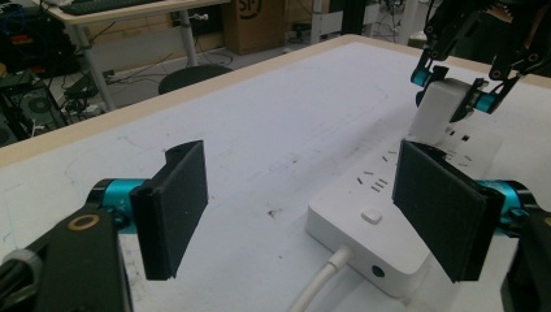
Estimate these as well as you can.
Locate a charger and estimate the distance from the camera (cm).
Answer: column 435, row 112, 25 centimetres
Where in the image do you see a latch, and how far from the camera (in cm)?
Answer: can't see any latch
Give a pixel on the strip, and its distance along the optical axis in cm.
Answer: column 364, row 230, 20 centimetres
